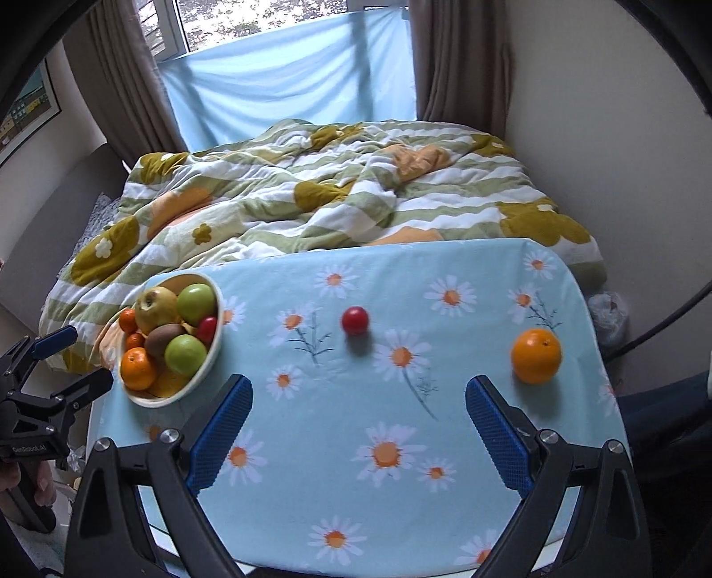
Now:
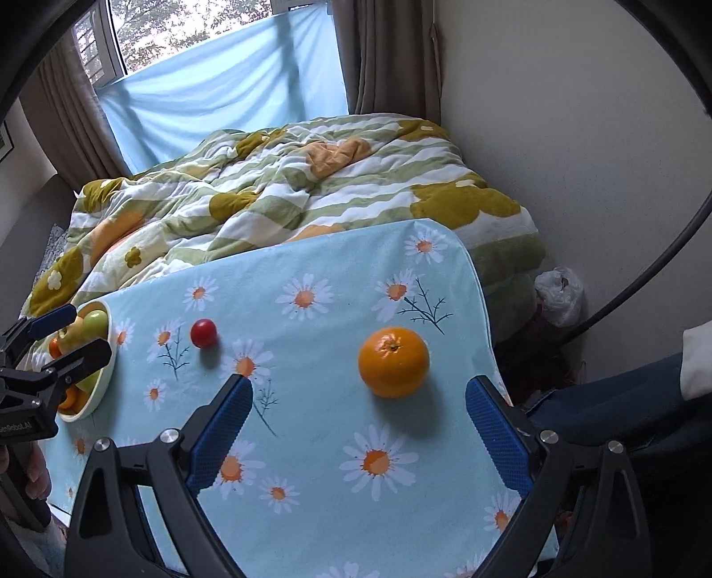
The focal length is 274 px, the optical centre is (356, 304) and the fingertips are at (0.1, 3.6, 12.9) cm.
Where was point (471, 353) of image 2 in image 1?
[577, 354]
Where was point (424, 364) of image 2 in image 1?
[560, 360]
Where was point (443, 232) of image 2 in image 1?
[551, 254]
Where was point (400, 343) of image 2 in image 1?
[549, 341]
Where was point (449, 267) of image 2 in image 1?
[559, 284]
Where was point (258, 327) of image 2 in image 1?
[411, 320]
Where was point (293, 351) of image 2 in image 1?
[448, 343]
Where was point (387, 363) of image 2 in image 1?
[541, 356]
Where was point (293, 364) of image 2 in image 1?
[449, 355]
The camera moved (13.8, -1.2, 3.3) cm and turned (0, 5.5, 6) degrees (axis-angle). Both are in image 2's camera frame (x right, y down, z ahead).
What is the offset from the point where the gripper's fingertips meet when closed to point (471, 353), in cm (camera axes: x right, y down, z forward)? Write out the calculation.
Match in image 1: (577, 354)
Lens distortion: too large to triangulate
Estimated depth ~ 23.8 cm
Right of the camera ~ 10.7 cm
Down from the camera ~ 4.6 cm
Offset = (right, down, depth) - fingertips = (10.7, 4.6, 23.8) - (0.1, 3.6, 12.9) = (10.6, 1.0, 10.9) cm
Between the fingers? no
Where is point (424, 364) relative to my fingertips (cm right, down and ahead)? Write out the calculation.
Match in image 1: (560, 360)
Lens distortion: too large to triangulate
Estimated depth ~ 20.4 cm
Right of the camera ~ 5.3 cm
Down from the camera ~ 4.7 cm
Offset = (right, down, depth) - fingertips = (5.3, 4.7, 20.4) - (0.1, 3.6, 12.9) = (5.2, 1.1, 7.5) cm
Between the fingers? no
